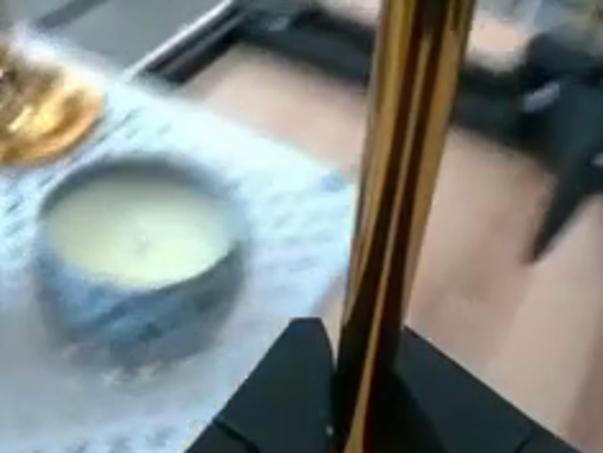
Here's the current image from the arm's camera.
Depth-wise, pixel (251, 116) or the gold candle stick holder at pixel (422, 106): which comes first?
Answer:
The gold candle stick holder at pixel (422, 106).
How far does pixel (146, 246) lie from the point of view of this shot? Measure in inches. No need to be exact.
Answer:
Approximately 9 in.
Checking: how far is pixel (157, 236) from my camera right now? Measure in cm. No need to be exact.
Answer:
Approximately 23 cm.
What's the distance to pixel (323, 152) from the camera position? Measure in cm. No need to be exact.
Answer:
Approximately 55 cm.
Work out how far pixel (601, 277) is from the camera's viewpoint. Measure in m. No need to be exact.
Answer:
Approximately 0.52 m.
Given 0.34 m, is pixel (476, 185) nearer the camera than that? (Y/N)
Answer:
N.
